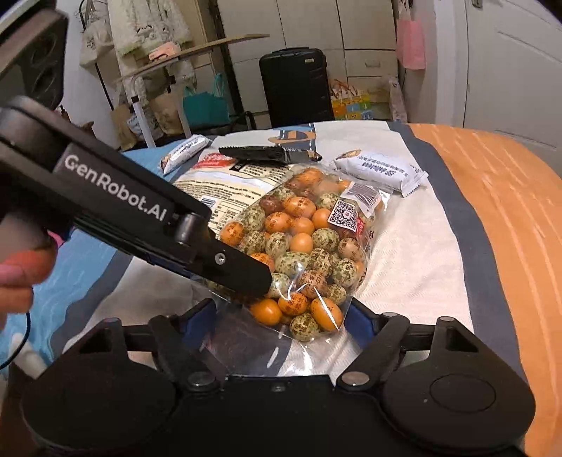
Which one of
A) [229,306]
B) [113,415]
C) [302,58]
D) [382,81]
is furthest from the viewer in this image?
[382,81]

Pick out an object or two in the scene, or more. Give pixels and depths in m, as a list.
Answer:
- bed (492, 211): 0.182 m

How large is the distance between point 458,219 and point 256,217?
6.74 inches

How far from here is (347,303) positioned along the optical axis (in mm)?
139

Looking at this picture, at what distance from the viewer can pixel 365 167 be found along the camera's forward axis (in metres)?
0.24

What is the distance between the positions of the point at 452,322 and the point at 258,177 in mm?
184

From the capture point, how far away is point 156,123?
4.825 ft

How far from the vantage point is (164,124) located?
1.43 meters

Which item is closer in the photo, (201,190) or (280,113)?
(201,190)

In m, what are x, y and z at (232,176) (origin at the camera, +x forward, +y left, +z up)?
(0.229, 0.041, 0.061)

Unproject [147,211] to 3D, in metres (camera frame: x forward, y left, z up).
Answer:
(0.074, 0.040, 0.010)

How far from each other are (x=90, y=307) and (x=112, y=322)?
0.18 metres

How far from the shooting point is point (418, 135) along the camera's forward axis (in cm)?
32.3

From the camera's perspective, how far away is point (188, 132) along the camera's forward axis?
4.220 ft

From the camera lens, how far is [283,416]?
0.05 metres

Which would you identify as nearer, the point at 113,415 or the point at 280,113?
the point at 113,415

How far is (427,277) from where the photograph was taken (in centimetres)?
15.7

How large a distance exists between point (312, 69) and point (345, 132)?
1113 millimetres
